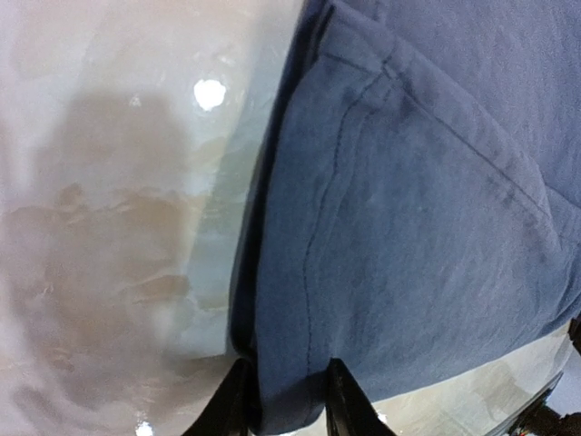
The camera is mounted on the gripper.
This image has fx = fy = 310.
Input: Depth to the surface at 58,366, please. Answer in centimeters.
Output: 6.9 cm or so.
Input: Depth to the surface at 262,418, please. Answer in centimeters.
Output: 8.8 cm or so.
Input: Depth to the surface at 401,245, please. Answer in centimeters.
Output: 10.5 cm or so.
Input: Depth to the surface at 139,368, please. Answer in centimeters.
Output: 8.0 cm or so.
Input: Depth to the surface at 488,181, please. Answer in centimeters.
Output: 11.8 cm or so.
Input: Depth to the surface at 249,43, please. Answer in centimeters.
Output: 7.1 cm or so.
